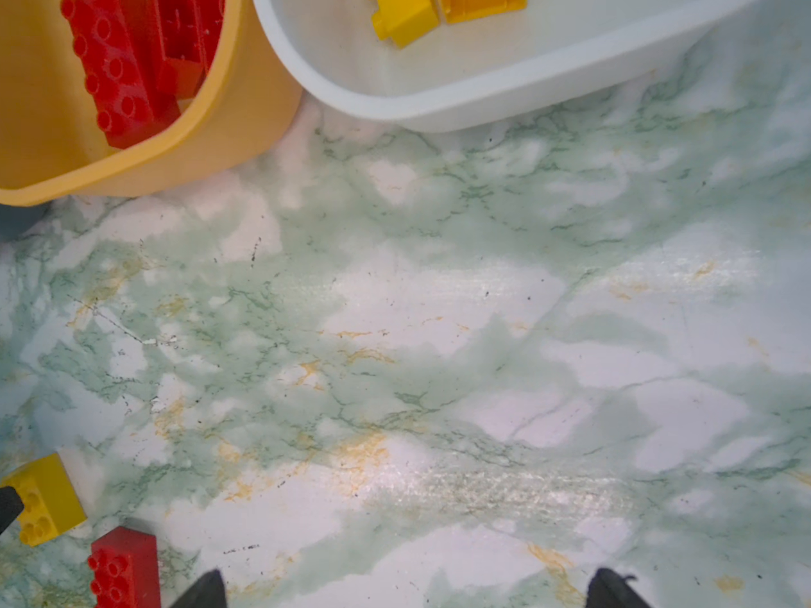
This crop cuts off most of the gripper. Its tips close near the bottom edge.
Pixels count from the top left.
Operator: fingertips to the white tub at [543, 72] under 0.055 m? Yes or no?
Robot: No.
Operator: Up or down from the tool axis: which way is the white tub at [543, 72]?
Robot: Up.
